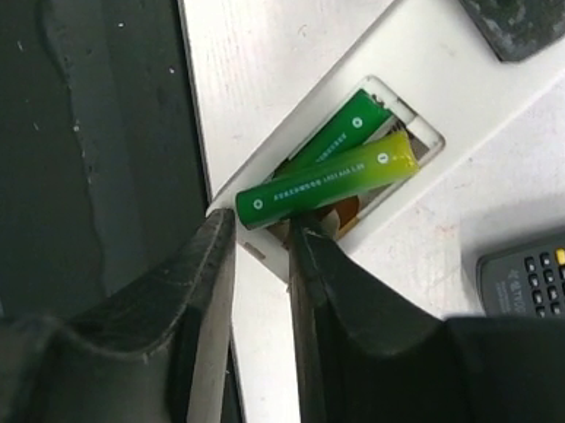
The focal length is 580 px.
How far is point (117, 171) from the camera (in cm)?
31.6
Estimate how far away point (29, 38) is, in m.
0.299
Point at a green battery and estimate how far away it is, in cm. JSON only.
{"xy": [380, 162], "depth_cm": 12.9}
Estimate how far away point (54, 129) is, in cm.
31.1
